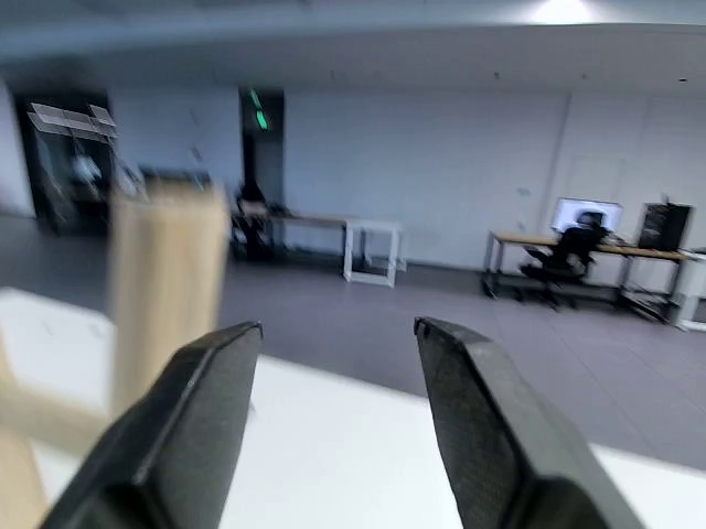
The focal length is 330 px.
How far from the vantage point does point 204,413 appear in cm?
6.5

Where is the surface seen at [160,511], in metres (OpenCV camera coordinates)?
(-0.029, 0.035, 0.051)

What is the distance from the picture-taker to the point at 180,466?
0.185ft

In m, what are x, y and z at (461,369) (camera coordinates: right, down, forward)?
(0.023, 0.018, 0.070)

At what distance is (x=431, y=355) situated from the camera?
0.088 meters

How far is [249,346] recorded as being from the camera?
91 mm

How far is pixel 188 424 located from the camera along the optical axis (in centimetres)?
5.9

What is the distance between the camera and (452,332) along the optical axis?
80mm

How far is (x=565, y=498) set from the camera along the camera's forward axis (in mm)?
49

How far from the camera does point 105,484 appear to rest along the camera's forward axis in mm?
47

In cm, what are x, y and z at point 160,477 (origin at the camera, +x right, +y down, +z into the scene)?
(-2.9, 2.9, 5.1)

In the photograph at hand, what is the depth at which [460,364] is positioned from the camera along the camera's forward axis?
0.071 metres
